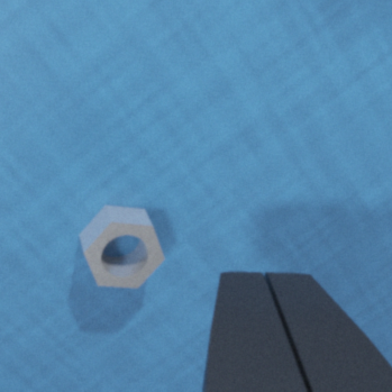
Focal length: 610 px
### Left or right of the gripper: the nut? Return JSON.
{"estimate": "left"}

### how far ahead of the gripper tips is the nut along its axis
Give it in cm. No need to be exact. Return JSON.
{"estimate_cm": 2}

